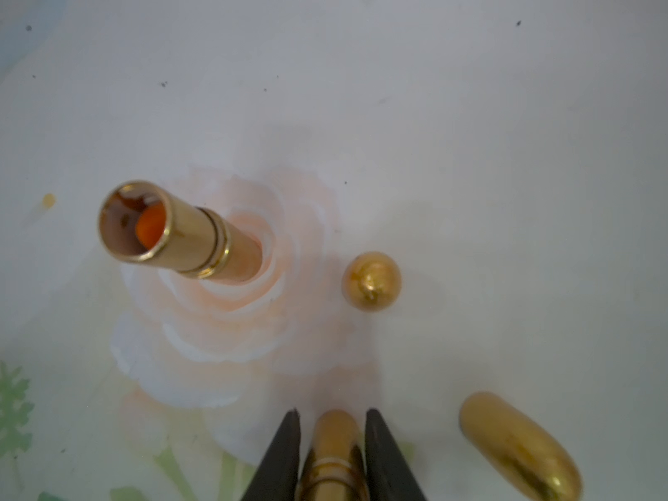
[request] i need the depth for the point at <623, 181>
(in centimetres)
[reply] 11.2
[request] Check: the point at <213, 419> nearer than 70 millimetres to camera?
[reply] no
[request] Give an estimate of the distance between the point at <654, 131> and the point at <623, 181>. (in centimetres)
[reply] 2.3
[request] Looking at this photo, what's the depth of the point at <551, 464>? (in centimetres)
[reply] 7.2
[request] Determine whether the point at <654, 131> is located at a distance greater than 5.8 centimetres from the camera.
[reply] yes
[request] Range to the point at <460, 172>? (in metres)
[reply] 0.115
